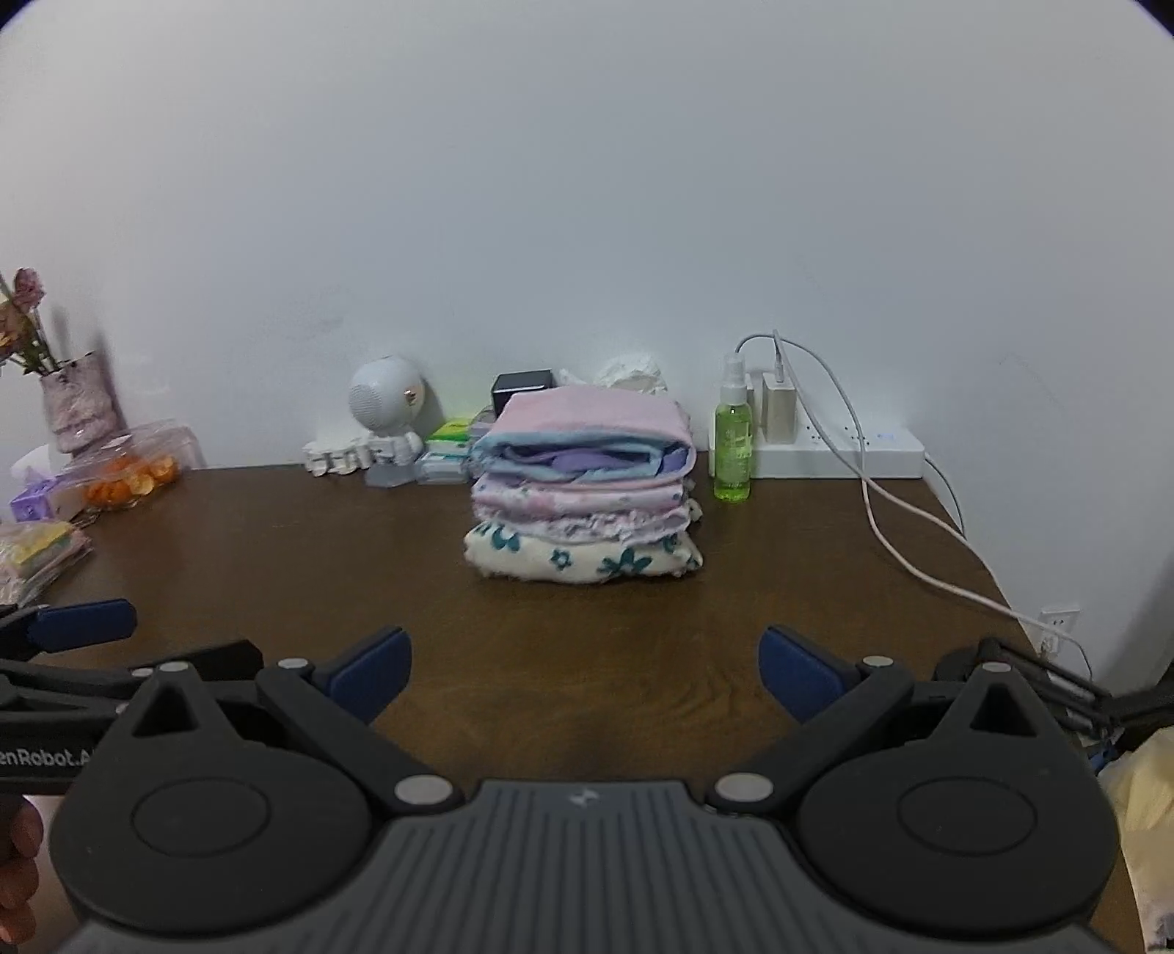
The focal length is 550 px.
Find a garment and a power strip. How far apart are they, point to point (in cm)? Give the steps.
Garment: at (495, 548), depth ≈ 37.3 cm
Power strip: at (894, 452), depth ≈ 45.8 cm
Offset in the image plane ≈ 36.0 cm
Depth offset = 45.8 - 37.3 = 8.5 cm
Total distance = √(offset in the image plane² + depth offset²) = √(36.0² + 8.5²) = 37.0 cm
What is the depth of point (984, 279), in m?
0.398
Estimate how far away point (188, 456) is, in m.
0.693
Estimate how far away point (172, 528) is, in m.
0.534
